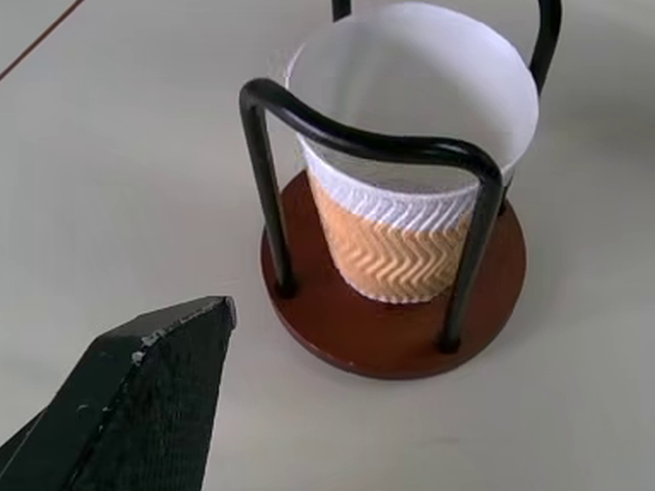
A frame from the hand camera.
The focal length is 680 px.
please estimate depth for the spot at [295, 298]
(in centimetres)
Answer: 25.3 cm
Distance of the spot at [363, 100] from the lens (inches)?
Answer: 8.3 in
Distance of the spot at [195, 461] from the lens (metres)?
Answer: 0.088 m
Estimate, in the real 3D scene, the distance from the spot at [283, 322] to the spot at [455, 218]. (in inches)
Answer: 3.6 in
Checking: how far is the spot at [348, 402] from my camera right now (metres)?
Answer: 0.241 m
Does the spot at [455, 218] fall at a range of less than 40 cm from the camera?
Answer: yes
